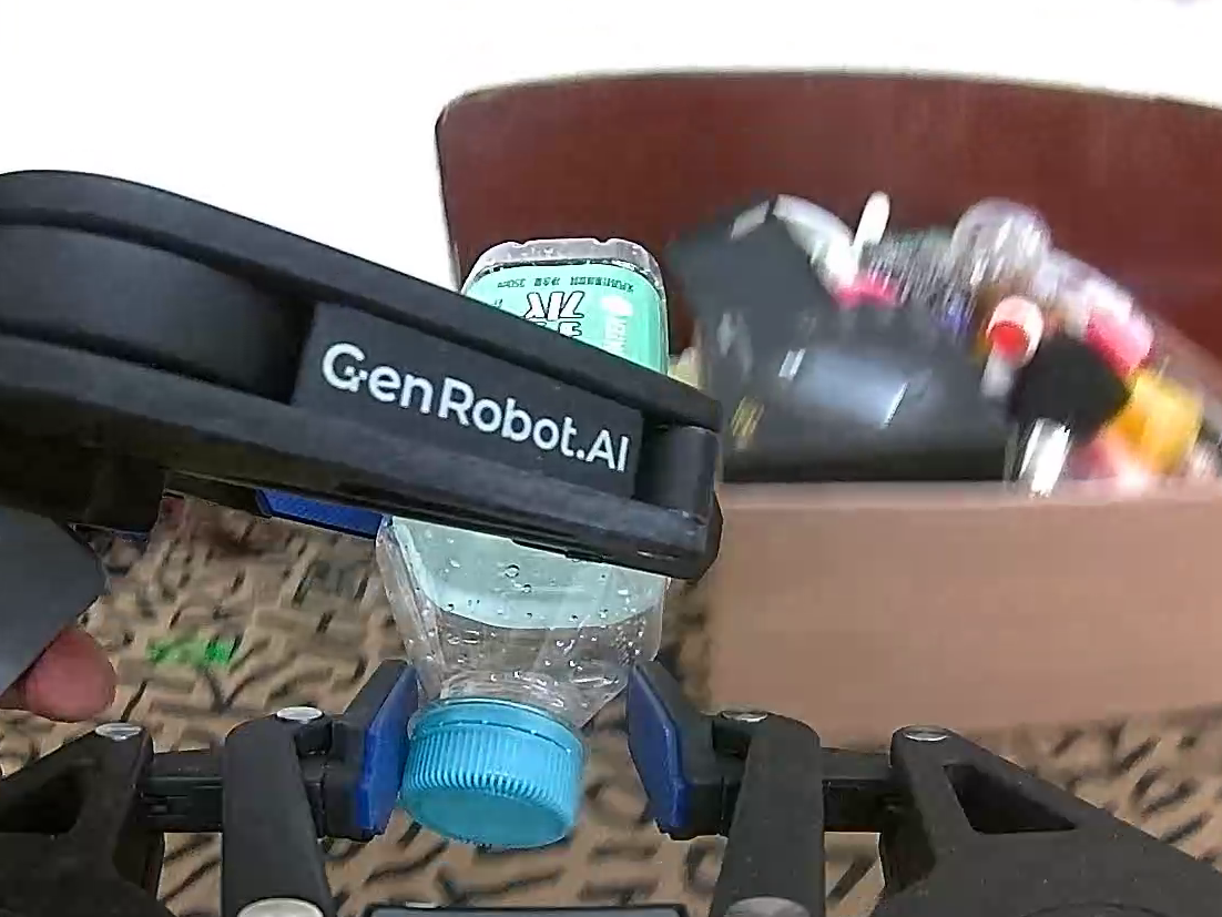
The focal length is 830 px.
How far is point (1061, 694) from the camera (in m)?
0.231
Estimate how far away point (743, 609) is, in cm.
23.2
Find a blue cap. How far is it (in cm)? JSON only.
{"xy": [486, 781], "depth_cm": 10.9}
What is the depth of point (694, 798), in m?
0.096
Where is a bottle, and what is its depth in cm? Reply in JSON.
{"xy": [536, 580], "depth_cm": 12.2}
